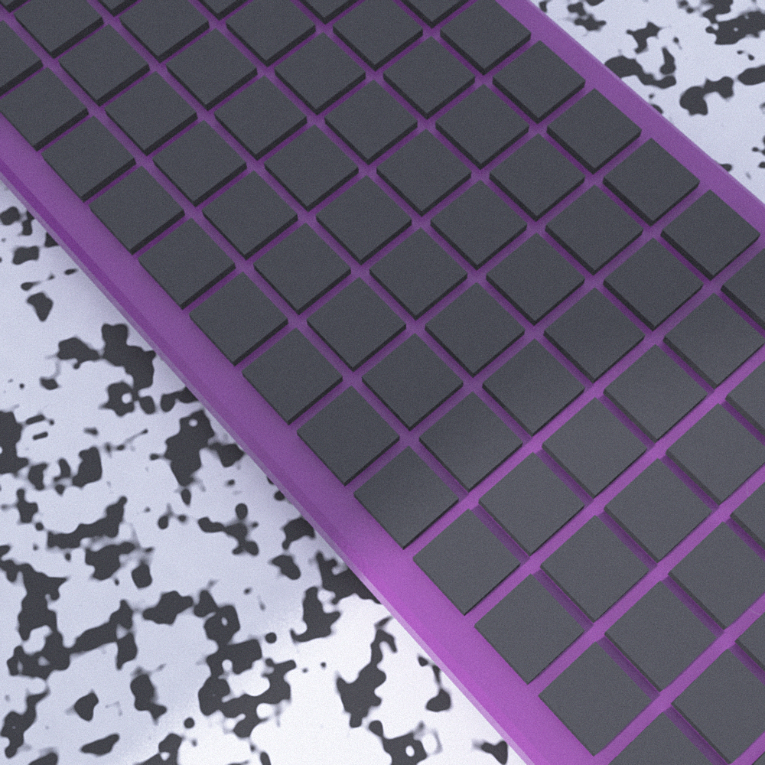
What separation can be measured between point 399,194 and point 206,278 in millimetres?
50

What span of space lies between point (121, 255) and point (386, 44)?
0.275ft

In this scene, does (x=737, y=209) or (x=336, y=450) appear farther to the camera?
(x=737, y=209)

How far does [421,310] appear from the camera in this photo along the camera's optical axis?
29.7 cm

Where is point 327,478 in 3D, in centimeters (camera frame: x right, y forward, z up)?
(-1.2, 28.6, -2.1)

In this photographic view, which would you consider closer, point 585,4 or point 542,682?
point 542,682

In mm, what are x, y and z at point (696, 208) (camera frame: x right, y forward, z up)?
(73, 306, 41)

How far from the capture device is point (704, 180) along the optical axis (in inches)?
12.27

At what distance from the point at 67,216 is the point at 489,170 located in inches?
3.97

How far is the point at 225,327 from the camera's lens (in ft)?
0.973

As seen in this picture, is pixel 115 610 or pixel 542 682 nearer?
pixel 542 682

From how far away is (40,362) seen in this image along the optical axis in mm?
313

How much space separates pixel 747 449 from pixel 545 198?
0.244 ft

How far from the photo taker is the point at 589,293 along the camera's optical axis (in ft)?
0.977

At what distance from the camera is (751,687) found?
0.265 meters

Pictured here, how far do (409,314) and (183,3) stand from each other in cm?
10.2

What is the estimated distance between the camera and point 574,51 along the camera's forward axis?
0.326 meters

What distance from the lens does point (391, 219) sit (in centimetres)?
30.6

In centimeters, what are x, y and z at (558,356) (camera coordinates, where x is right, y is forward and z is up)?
(4.0, 29.6, 0.6)

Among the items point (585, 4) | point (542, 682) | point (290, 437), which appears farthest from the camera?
point (585, 4)

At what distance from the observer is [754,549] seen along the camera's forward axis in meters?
0.278

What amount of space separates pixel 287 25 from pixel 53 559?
14.2 centimetres

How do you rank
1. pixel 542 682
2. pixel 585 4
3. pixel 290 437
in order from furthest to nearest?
pixel 585 4 → pixel 290 437 → pixel 542 682
